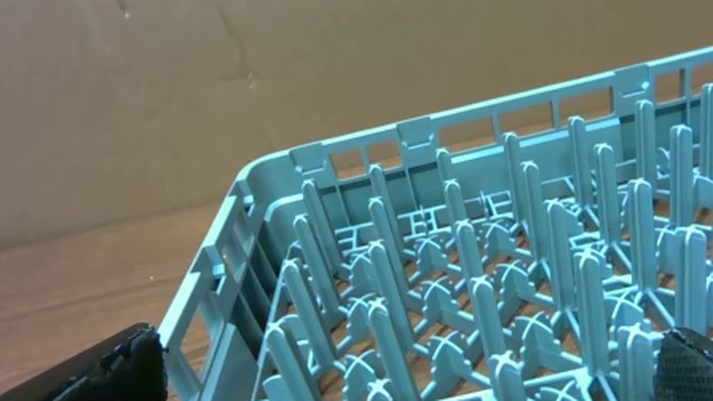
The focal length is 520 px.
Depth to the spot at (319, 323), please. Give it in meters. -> 0.33 m
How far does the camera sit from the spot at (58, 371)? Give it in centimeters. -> 8 cm
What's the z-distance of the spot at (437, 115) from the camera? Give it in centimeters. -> 42 cm
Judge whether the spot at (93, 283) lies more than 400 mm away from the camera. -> yes
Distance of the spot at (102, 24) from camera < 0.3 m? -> no
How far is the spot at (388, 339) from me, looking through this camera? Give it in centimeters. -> 26 cm
